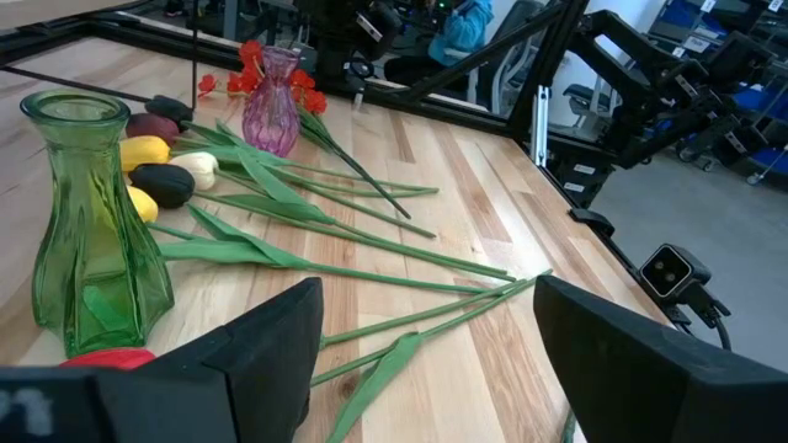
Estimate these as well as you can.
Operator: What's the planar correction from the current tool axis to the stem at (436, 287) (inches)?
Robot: 0.9 inches right, then 4.3 inches down.
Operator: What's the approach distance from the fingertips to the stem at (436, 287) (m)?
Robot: About 0.204 meters.
